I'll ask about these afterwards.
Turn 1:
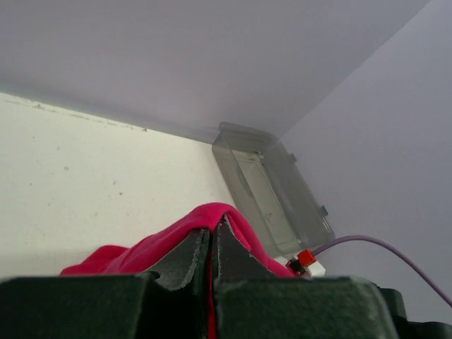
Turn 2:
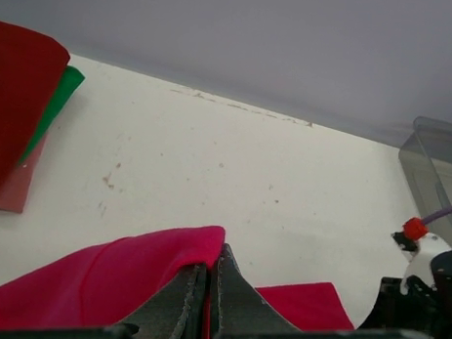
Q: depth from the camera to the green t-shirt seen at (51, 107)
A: ~50.8 centimetres
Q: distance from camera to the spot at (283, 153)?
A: ~69.6 centimetres
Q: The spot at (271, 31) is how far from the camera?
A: ~64.3 centimetres
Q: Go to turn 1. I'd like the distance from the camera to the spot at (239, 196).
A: ~74.0 centimetres
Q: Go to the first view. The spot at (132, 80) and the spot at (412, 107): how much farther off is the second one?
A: ~11.2 centimetres
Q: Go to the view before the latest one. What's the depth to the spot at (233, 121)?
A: ~85.4 centimetres
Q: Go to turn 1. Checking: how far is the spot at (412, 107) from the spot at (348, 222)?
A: ~35.8 centimetres
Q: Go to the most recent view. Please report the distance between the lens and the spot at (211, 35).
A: ~65.3 centimetres
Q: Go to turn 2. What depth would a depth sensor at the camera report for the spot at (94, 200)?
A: ~51.6 centimetres
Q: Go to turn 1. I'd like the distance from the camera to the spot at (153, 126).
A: ~73.9 centimetres
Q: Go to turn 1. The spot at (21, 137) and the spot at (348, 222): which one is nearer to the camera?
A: The spot at (21, 137)
